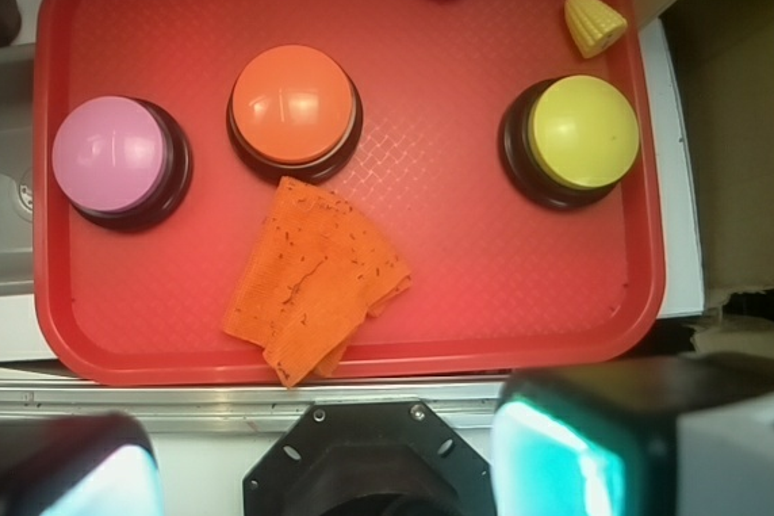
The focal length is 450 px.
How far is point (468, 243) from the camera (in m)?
0.295
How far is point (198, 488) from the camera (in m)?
0.281
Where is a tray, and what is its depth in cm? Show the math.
Position in the image: (71, 30)
Edge pixels: (34, 168), (654, 168)
Apparent span = 654 - 34 = 620 px
True span ≈ 41.1 cm
Depth = focal length × true span / apparent span = 450 × 41.1 / 620 = 29.8 cm
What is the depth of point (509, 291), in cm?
29.4
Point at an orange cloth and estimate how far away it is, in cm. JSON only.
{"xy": [313, 281], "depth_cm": 26.7}
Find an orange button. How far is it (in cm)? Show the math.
Position in the image: (295, 103)
Edge pixels: (229, 104), (353, 104)
Apparent span = 353 - 229 = 124 px
True span ≈ 7.5 cm
Depth = focal length × true span / apparent span = 450 × 7.5 / 124 = 27.2 cm
